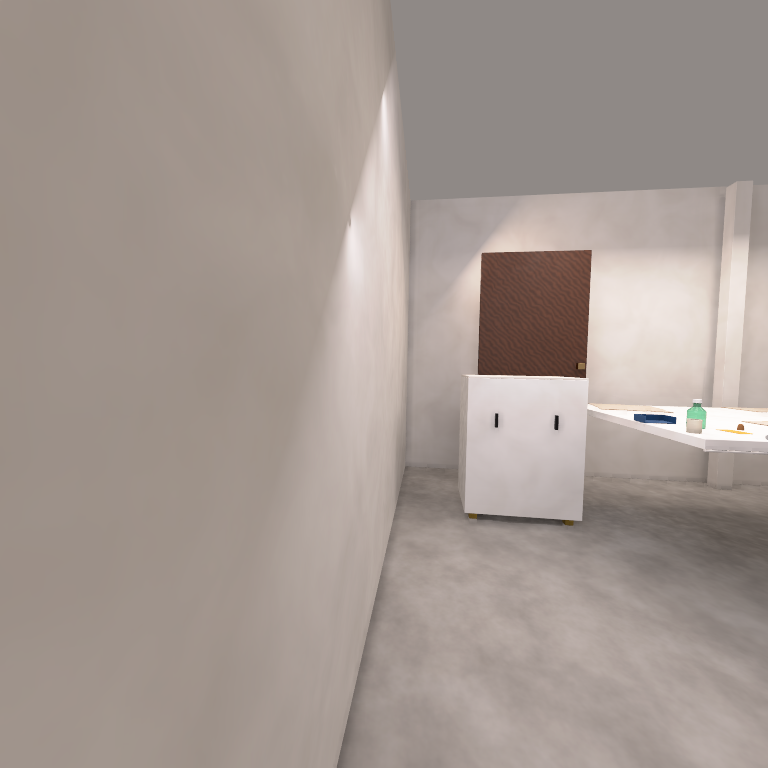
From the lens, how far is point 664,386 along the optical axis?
3.063m

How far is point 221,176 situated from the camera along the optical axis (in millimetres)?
324

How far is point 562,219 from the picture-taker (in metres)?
3.107

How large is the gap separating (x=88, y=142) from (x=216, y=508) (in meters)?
0.292

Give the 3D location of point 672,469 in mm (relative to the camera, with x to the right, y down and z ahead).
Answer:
(2626, 778, 3087)

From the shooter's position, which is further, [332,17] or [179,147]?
[332,17]

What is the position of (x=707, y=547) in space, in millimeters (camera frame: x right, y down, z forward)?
(1834, 927, 1923)

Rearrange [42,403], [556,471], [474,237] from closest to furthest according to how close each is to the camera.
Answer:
1. [42,403]
2. [556,471]
3. [474,237]

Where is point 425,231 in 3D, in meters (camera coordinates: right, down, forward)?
(0.400, -1.469, 3.267)

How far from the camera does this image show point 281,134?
1.477 ft

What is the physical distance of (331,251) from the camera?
69.1cm

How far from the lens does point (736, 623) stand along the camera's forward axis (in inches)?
52.86

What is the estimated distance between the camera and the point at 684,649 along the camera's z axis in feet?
3.977

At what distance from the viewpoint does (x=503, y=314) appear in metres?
2.807

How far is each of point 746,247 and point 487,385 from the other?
264.0 centimetres

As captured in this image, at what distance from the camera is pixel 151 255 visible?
24.5cm

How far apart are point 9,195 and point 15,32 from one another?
0.079m

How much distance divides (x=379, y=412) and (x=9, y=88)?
1326 mm

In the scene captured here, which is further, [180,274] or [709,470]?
[709,470]

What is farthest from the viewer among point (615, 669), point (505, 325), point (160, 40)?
point (505, 325)

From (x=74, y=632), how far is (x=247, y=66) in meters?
0.515

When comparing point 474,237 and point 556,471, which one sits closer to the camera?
point 556,471

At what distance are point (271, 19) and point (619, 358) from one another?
11.600 feet
